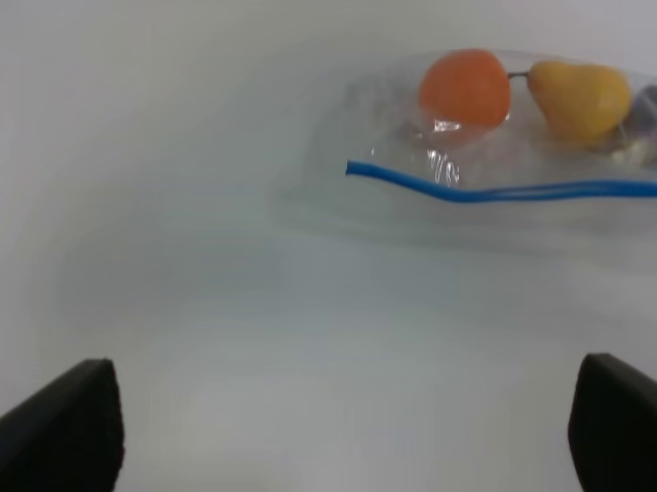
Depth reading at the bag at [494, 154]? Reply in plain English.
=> As far as I can tell, the bag at [494, 154] is 54.6 cm from the camera.
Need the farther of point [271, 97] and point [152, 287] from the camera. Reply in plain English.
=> Given point [271, 97] and point [152, 287], the farther one from the lens is point [271, 97].
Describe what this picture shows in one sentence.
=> A clear plastic bag with a blue strip along its edge holds a round orange item, a yellow pear-shaped item and a dark item on a pale surface, with two black gripper fingers at the bottom corners.
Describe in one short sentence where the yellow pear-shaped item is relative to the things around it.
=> The yellow pear-shaped item is inside a clear plastic bag, to the right of a round orange item.
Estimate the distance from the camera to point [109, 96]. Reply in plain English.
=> Point [109, 96] lies at roughly 60.7 cm from the camera.
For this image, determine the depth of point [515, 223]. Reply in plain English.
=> The estimated depth of point [515, 223] from the camera is 53.9 cm.
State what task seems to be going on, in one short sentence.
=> A gripper with black fingers seems to be moving in to handle a clear bag of toy-like items.
